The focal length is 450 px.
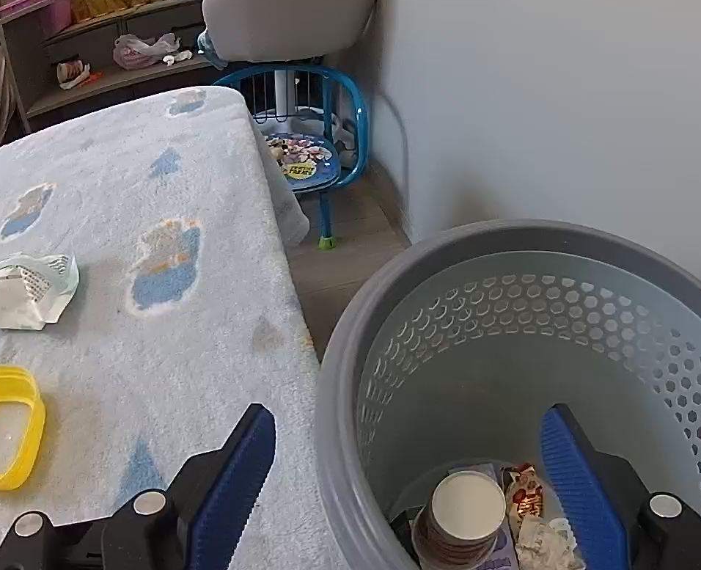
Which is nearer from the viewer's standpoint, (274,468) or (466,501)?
(274,468)

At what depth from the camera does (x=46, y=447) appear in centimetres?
18.3

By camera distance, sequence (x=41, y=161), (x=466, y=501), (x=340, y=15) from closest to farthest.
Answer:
(x=466, y=501)
(x=41, y=161)
(x=340, y=15)

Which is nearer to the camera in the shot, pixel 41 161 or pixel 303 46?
pixel 41 161

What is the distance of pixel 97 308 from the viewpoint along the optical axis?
251 mm

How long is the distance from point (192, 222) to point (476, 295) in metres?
0.202

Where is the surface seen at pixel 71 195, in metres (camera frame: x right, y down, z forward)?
(-0.258, -0.083, 0.351)

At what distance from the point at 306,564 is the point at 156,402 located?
10.7 cm

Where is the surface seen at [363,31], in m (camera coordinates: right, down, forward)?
(0.013, -0.571, 0.906)

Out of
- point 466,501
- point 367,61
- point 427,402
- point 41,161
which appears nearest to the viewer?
point 466,501

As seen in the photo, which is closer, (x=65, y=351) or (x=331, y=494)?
(x=331, y=494)

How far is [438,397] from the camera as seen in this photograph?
31.6 centimetres

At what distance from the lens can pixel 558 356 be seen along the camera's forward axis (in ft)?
1.026

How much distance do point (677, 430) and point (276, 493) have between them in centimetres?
27.1

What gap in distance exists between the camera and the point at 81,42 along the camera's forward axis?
1.166 m

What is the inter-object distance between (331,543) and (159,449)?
0.090 meters

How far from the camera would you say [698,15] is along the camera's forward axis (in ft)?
0.737

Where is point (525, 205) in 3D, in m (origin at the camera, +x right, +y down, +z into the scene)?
(0.219, -0.102, 0.535)

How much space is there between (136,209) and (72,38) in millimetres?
1384

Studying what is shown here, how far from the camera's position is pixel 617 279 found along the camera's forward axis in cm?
26.1

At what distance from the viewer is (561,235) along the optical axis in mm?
259

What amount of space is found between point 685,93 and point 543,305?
219mm

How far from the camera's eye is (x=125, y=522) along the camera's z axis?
6.8cm
